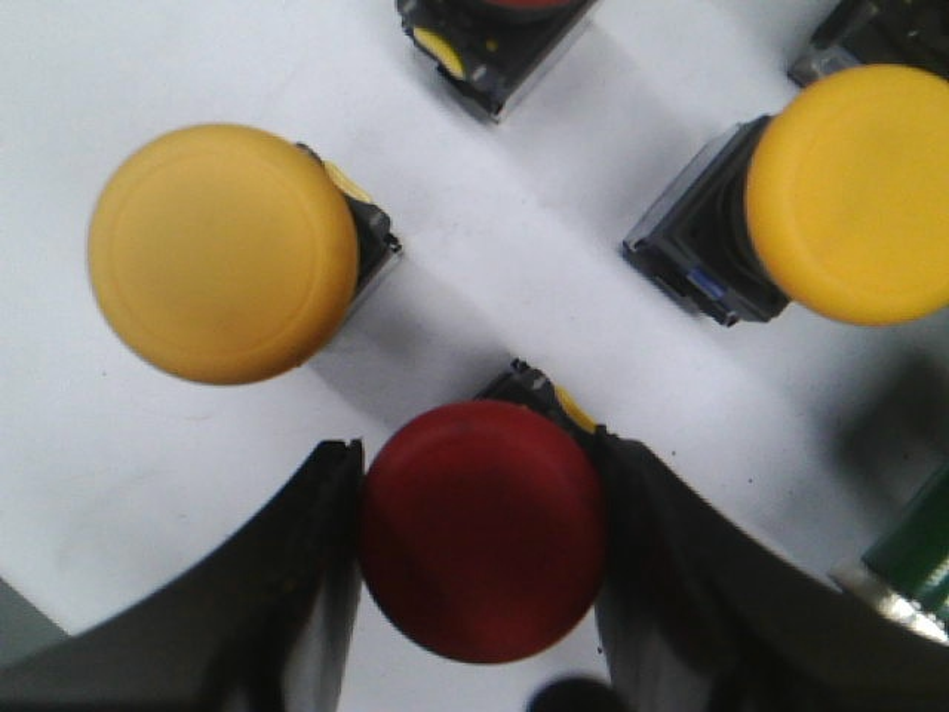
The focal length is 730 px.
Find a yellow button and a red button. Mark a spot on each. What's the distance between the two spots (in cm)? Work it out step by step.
Yellow button: pixel (226, 251), depth ~ 10.4 cm
Red button: pixel (482, 530), depth ~ 10.6 cm
Gap across the image ~ 5.4 cm
Depth gap = 10.6 - 10.4 = 0.2 cm
Distance = sqrt(gap across the image**2 + depth gap**2) = sqrt(5.4**2 + 0.2**2) = 5.4 cm
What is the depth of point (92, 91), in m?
0.176
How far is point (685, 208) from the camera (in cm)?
14.6
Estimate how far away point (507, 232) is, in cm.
18.0
